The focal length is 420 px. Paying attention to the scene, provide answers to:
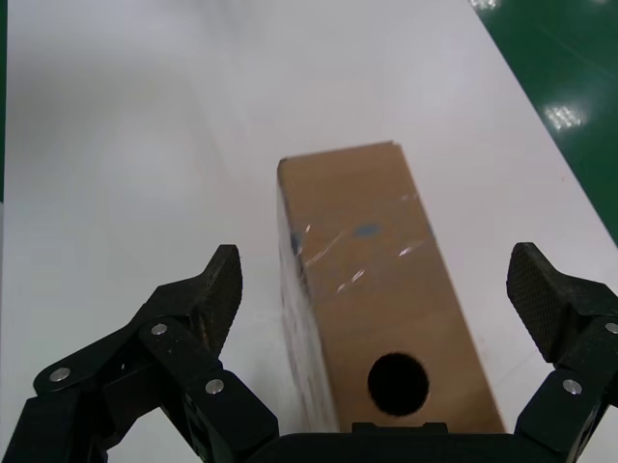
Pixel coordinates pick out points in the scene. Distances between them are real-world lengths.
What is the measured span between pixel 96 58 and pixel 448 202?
41.8cm

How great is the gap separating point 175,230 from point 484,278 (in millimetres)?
293

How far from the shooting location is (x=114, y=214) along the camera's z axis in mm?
415

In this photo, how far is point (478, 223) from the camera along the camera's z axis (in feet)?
1.32

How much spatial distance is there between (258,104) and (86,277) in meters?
0.24

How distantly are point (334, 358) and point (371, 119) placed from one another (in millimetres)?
372

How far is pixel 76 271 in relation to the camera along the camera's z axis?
0.39m

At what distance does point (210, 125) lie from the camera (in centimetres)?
45.4

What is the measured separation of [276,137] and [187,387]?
0.39 metres

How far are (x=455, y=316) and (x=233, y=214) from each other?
311mm

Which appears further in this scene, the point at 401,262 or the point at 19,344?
the point at 19,344

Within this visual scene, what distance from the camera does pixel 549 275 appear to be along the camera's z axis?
11.8cm

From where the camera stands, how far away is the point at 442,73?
47.8 cm

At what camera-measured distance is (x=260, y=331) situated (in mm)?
369

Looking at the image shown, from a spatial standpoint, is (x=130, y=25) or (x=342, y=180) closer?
(x=342, y=180)

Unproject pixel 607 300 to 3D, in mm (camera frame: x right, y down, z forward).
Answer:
(81, 19, 105)

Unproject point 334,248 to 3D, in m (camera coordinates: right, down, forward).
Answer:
(0.009, 0.006, 0.137)

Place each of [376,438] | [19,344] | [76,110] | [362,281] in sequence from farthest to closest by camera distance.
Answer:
1. [76,110]
2. [19,344]
3. [362,281]
4. [376,438]

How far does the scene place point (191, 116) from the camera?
0.46m

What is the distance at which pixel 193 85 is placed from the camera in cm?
47.6

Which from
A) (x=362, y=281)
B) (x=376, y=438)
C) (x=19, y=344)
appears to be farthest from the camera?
(x=19, y=344)

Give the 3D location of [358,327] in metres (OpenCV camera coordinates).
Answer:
(0.015, 0.029, 0.127)

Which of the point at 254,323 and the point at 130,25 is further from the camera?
the point at 130,25
